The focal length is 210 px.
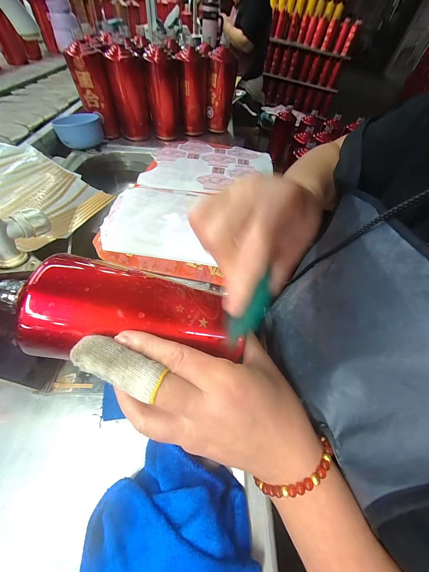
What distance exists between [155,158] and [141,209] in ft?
0.664

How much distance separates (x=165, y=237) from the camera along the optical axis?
360 mm

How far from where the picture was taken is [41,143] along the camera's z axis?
449 mm

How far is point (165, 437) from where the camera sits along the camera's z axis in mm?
139

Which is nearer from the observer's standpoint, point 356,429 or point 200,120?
point 356,429

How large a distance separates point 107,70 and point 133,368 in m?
0.632

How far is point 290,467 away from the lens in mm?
145

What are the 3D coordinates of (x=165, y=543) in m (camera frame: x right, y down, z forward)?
(-0.033, 0.173, 0.141)

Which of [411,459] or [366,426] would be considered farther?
[366,426]

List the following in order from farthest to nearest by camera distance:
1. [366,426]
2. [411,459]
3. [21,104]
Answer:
[21,104], [366,426], [411,459]

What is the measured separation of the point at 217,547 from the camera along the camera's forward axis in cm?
14.4

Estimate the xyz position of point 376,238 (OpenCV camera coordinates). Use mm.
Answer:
(138, -40, 178)

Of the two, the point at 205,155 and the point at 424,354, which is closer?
the point at 424,354

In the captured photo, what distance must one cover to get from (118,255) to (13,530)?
0.296 meters

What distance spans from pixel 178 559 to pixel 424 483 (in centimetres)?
15.4

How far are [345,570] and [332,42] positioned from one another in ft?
9.795

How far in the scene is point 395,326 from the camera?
14.4cm

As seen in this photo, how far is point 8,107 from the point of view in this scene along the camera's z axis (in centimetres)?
47.0

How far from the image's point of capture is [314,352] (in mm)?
187

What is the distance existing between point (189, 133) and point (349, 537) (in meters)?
0.794

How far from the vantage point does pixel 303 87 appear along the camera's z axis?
1821 millimetres

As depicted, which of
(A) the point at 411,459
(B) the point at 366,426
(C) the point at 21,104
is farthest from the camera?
(C) the point at 21,104

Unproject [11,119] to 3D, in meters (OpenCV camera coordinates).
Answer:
(-0.457, -0.375, 0.472)
